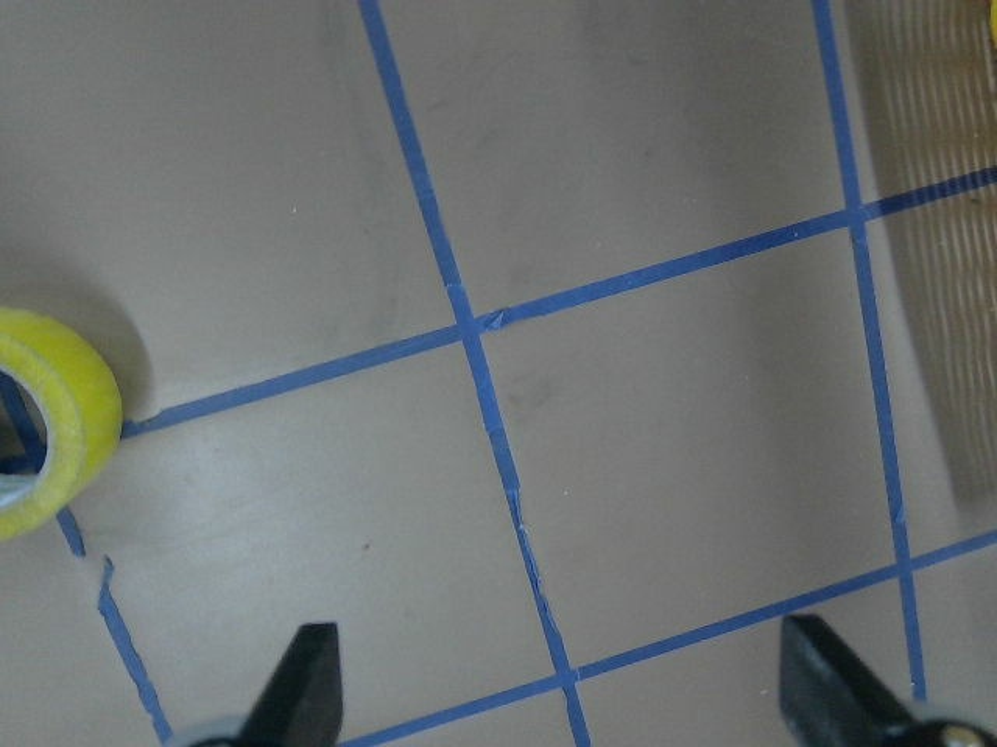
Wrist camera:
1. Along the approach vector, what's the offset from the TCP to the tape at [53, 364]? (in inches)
7.5 inches
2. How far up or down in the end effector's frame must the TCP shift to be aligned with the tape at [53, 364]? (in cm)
up 4.1 centimeters
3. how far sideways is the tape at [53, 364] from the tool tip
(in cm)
left 22.6 centimeters
